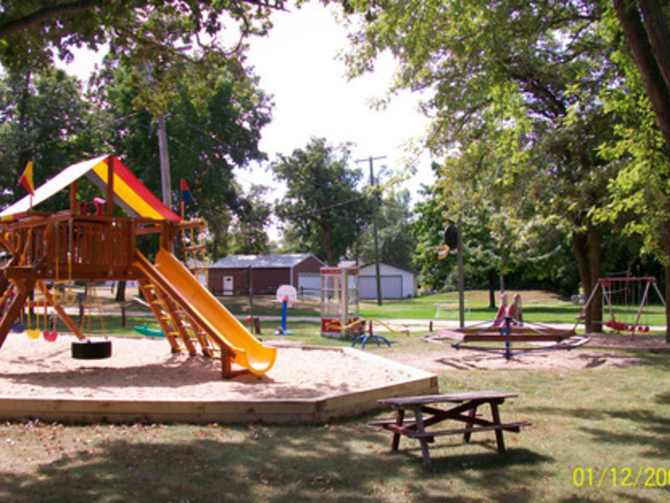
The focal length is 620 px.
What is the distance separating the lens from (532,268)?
36317mm

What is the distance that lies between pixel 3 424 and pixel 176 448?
94.0 inches

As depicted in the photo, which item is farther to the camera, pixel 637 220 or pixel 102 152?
pixel 102 152

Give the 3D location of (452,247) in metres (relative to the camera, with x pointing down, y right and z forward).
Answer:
(-0.14, 3.68, 19.31)

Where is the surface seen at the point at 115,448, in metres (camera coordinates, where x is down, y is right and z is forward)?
(1.91, -2.13, 6.04)

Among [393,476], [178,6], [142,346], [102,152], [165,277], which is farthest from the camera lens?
[102,152]

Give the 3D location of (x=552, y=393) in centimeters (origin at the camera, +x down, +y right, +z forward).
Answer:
(209, 322, 912)

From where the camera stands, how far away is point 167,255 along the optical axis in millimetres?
11691

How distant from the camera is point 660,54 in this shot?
25.4 ft

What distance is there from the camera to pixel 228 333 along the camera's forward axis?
1025cm

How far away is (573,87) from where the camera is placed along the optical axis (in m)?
13.7

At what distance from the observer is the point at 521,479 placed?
16.8ft

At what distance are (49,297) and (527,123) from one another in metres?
11.2

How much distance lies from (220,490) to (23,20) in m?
5.49

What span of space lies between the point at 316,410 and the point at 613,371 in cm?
658

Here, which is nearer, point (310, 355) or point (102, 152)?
point (310, 355)

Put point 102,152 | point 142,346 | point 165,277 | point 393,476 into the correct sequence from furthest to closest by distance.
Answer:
point 102,152 > point 142,346 > point 165,277 > point 393,476

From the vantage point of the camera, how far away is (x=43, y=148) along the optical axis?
3159 centimetres

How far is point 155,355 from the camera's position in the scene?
12.6 meters

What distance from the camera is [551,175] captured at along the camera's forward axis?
16.5m

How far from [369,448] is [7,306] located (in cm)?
748

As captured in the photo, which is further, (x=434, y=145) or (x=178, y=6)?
(x=434, y=145)

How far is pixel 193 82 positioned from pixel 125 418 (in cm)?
623
